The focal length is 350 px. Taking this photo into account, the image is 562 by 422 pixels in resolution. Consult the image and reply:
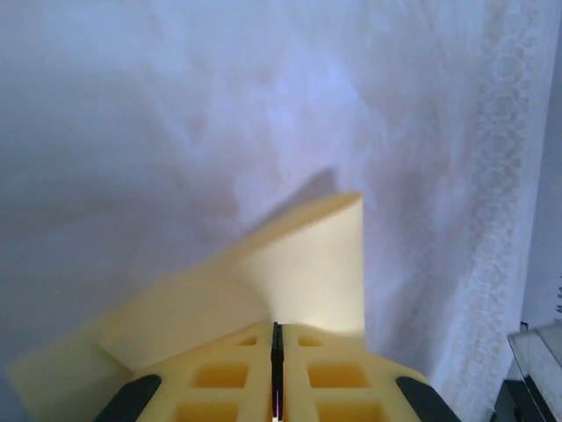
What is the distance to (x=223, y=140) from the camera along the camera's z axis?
8.0cm

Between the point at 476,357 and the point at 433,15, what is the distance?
30.4 cm

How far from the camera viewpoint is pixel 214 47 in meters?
0.074

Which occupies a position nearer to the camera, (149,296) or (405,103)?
(149,296)

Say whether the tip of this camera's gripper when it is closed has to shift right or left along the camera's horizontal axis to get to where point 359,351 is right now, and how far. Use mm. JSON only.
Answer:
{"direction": "right", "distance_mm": 17}

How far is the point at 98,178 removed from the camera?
0.200 ft

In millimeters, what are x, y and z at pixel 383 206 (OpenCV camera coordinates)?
(44, -3, 142)

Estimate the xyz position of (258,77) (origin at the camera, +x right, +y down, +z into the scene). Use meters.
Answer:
(-0.004, -0.033, 0.084)

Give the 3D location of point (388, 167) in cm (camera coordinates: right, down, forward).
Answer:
(4.6, -1.9, 14.0)

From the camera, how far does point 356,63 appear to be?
0.375 feet

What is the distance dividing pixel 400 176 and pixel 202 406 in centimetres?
12.3

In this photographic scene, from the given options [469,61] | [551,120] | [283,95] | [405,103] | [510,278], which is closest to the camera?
[283,95]

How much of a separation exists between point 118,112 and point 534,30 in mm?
394

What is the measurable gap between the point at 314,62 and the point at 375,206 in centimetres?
6.2

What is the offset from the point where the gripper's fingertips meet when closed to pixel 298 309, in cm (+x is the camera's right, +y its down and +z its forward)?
(0.6, -0.4, 1.5)

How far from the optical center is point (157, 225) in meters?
0.071

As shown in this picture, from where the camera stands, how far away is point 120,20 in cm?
6.0

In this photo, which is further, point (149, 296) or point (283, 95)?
point (283, 95)

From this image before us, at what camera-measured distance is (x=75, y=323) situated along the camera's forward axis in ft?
0.201

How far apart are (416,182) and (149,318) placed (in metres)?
0.136

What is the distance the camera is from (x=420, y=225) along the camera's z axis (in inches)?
6.85

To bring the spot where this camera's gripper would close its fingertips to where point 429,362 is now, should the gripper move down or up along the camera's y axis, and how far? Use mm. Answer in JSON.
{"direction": "down", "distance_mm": 60}

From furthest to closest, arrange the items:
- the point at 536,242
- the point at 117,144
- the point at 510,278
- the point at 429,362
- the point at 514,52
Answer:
the point at 536,242 > the point at 510,278 > the point at 514,52 > the point at 429,362 > the point at 117,144

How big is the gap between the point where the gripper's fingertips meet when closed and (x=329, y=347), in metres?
0.022

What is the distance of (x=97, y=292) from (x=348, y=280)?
8.9 cm

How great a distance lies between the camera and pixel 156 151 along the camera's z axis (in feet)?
0.224

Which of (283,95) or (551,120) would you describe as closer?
(283,95)
